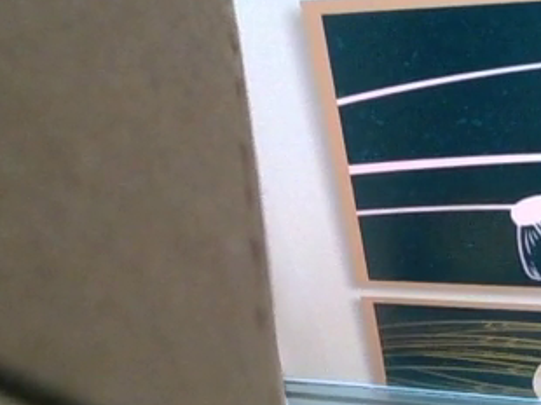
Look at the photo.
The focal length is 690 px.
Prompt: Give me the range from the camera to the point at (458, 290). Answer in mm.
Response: about 635 millimetres

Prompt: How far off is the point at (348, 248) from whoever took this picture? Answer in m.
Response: about 0.606 metres

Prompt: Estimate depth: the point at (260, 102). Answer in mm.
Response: about 472 millimetres

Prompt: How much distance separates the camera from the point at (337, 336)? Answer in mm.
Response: about 749 millimetres

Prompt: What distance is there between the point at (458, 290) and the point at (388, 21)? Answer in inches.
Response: about 12.3 inches

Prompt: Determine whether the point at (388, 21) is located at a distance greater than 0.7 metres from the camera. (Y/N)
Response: N

